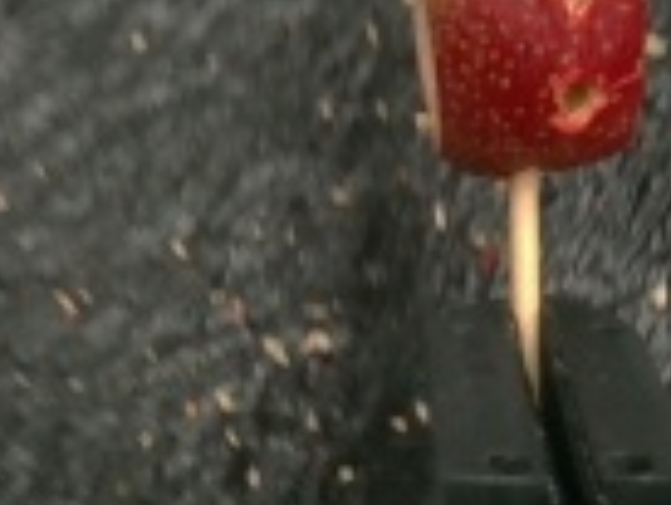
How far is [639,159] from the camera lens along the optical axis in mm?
167

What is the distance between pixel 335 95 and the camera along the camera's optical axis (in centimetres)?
16.9

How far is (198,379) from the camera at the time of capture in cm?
14.3

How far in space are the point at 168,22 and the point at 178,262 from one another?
0.138 ft

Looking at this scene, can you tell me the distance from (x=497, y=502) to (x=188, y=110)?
102 millimetres

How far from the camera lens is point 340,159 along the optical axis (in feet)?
0.537

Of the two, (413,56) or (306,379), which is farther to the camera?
(413,56)

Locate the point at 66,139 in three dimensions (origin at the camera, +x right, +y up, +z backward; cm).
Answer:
(-3.9, 1.6, -15.9)

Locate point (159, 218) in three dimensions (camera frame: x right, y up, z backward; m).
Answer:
(-0.025, 0.005, -0.155)

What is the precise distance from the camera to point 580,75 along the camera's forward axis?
91 millimetres

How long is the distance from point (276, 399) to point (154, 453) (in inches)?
0.70

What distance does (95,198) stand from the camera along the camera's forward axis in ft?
0.509

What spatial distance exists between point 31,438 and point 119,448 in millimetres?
11

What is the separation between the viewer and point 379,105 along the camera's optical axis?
169 mm

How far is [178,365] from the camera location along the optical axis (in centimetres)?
14.4

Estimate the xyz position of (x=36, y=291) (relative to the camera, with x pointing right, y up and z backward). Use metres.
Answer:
(-0.040, -0.005, -0.145)

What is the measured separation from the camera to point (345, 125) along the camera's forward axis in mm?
167

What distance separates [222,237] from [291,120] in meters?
0.023

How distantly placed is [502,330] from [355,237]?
59mm
